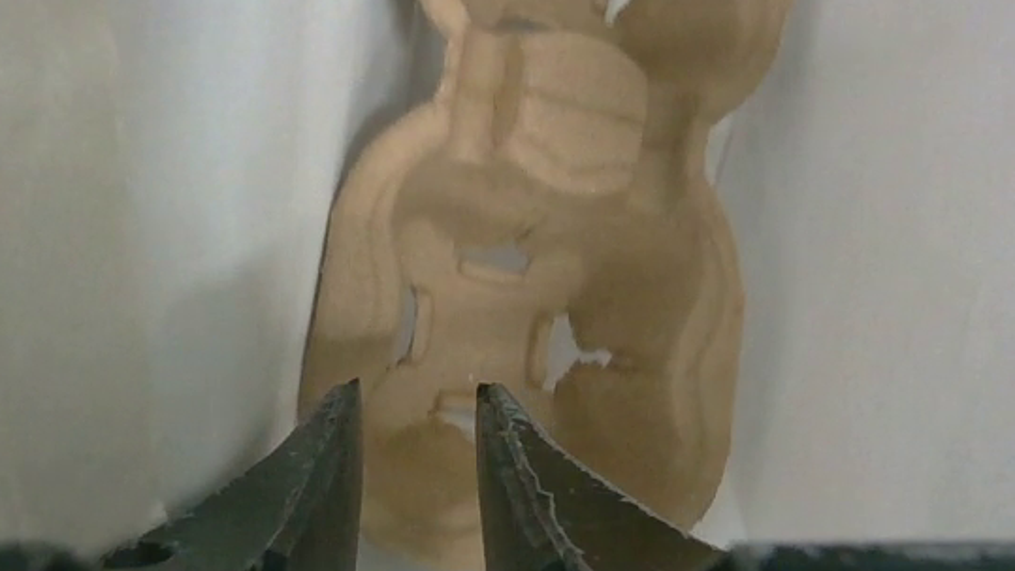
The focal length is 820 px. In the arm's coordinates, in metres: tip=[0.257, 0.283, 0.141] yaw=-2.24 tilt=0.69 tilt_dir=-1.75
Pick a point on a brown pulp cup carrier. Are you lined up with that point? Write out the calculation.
Brown pulp cup carrier: at (528, 219)
Spot straight below the gripper: (311, 303)
Error right in the image ≈ 0.054 m
Error up in the image ≈ 0.008 m
Image right, in the arm's axes = (cos(yaw), sin(yaw)) = (cos(-2.24), sin(-2.24)) = (-0.620, -0.784)
Image up, in the arm's axes = (-sin(yaw), cos(yaw)) = (0.784, -0.620)
Move = error right * image right + error up * image up = 0.054 * (-0.620, -0.784) + 0.008 * (0.784, -0.620) = (-0.027, -0.047) m
New position = tip + move = (0.257, 0.283) + (-0.027, -0.047) = (0.230, 0.236) m
Length of the move = sqrt((-0.027)^2 + (-0.047)^2) = 0.054 m
Lined up (within 0.02 m)? 0.054 >= 0.02, so no
